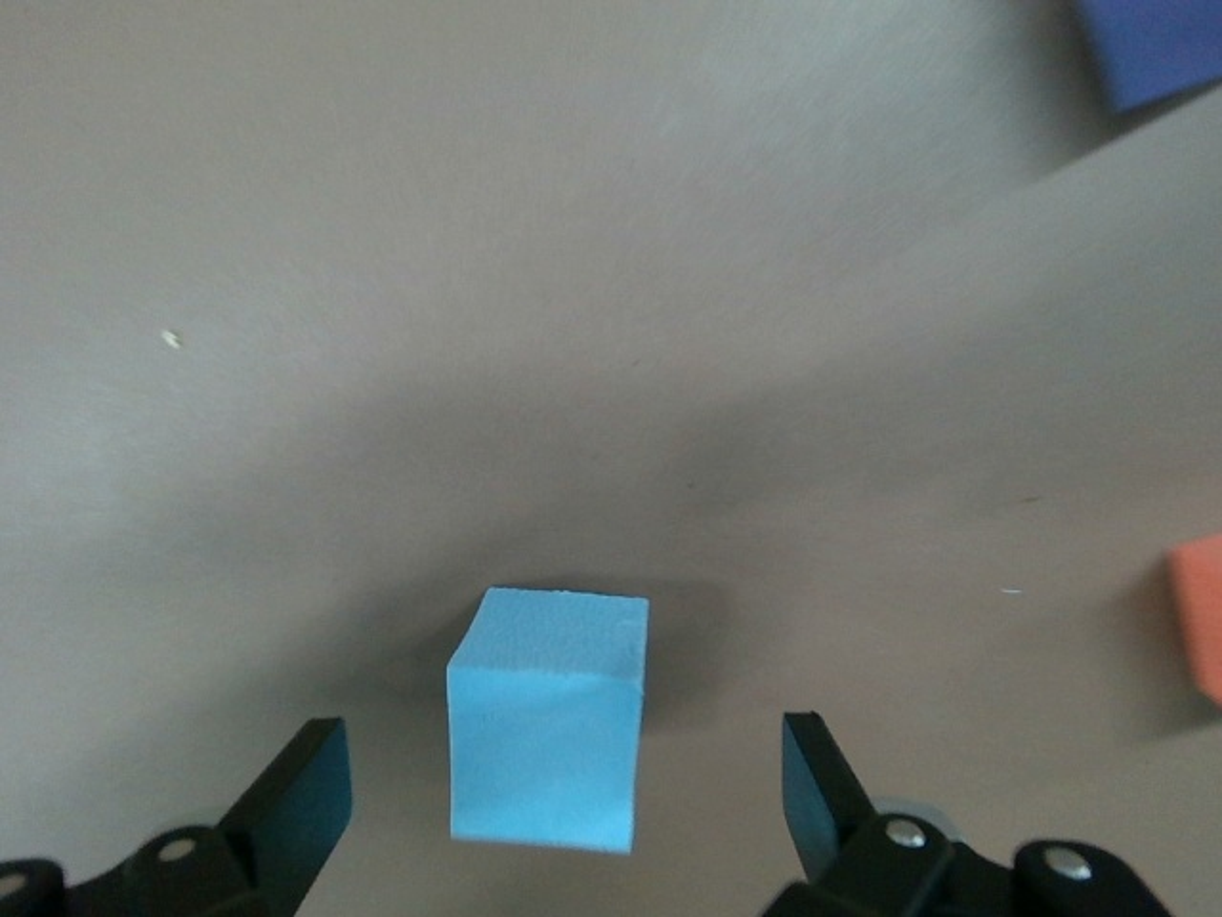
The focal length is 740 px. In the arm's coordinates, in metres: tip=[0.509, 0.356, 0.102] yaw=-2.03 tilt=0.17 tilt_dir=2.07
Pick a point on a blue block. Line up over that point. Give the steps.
Blue block: at (548, 719)
Going straight down, the gripper lands at: (610, 556)
Gap right in the image ≈ -0.011 m
Gap up in the image ≈ -0.021 m
Image right, in the arm's axes = (cos(yaw), sin(yaw)) = (cos(-2.03), sin(-2.03)) = (-0.443, -0.896)
Image up, in the arm's axes = (-sin(yaw), cos(yaw)) = (0.896, -0.443)
Move = gap right × image right + gap up × image up = -0.011 × (-0.443, -0.896) + (-0.021) × (0.896, -0.443) = (-0.014, 0.019) m
Target = tip + move = (0.509, 0.356) + (-0.014, 0.019) = (0.495, 0.375) m
Distance to move = √((-0.014)² + 0.019²) = 0.024 m
Lined up before the move (within 0.02 m)? 0.024 ≥ 0.02, so no
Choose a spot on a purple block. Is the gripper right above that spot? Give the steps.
Purple block: at (1154, 42)
Going straight down, the gripper lands at: (610, 556)
Gap right in the image ≈ 0.150 m
Gap up in the image ≈ 0.155 m
Image right, in the arm's axes = (cos(yaw), sin(yaw)) = (cos(-2.03), sin(-2.03)) = (-0.443, -0.896)
Image up, in the arm's axes = (-sin(yaw), cos(yaw)) = (0.896, -0.443)
Move = gap right × image right + gap up × image up = 0.150 × (-0.443, -0.896) + 0.155 × (0.896, -0.443) = (0.072, -0.203) m
Target = tip + move = (0.509, 0.356) + (0.072, -0.203) = (0.581, 0.153) m
Distance to move = √(0.072² + (-0.203)²) = 0.215 m
Lined up (within 0.02 m)? 0.215 ≥ 0.02, so no
